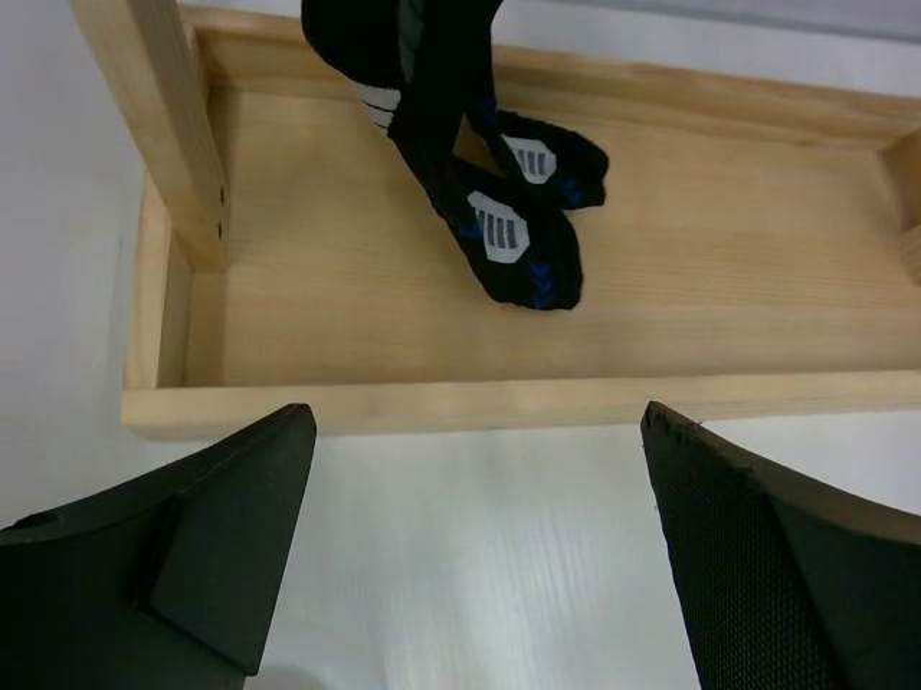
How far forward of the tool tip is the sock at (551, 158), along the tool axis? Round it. 23 cm.
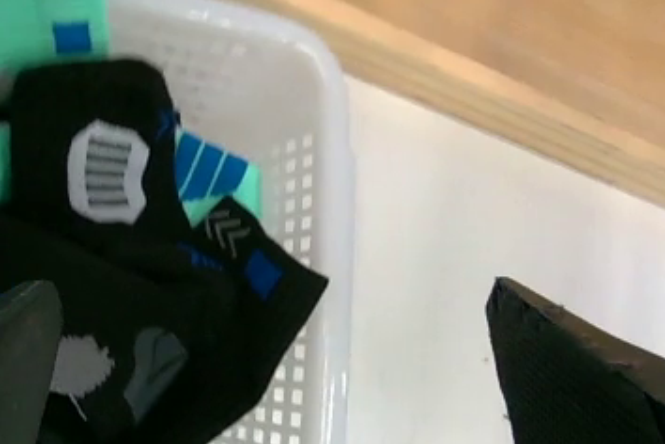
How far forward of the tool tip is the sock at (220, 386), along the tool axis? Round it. 7 cm.
